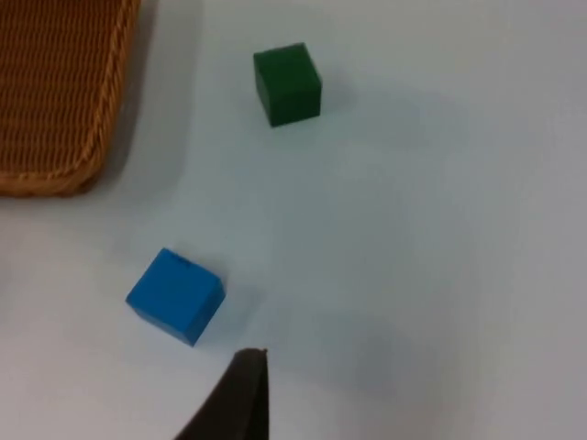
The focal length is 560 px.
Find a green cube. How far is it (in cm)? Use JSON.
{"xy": [287, 82], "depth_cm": 48.0}
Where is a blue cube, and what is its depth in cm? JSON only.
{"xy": [175, 294], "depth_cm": 40.2}
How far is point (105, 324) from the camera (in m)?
0.44
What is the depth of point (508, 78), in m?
0.55
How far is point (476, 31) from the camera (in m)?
0.57
